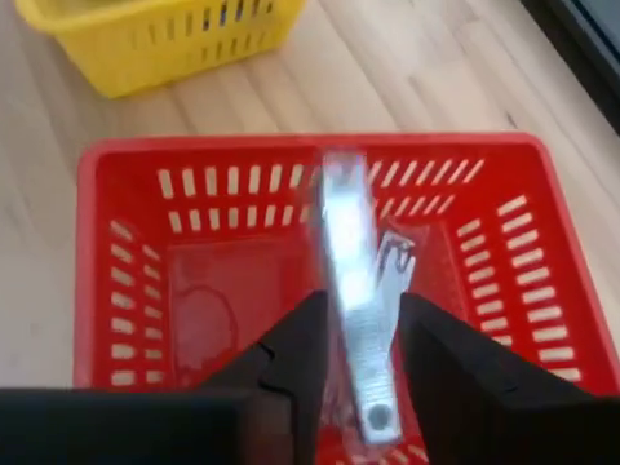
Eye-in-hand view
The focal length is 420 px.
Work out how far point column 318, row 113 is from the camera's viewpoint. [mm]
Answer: 203 mm
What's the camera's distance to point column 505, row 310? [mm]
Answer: 161 mm
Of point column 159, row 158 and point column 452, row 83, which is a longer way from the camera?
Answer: point column 452, row 83
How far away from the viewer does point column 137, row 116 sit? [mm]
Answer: 185 mm
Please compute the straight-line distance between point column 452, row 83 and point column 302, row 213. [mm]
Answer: 127 mm
